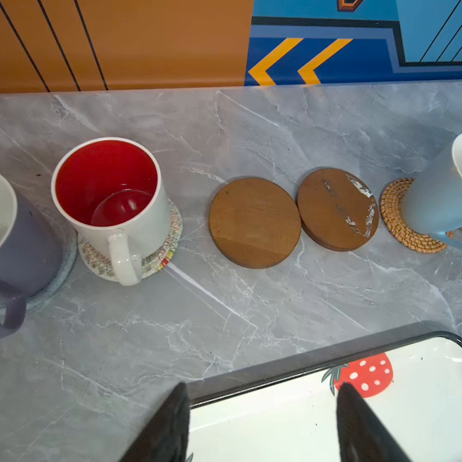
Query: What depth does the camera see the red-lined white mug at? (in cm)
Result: The red-lined white mug is at a depth of 29.2 centimeters.
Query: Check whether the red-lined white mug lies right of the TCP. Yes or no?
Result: No.
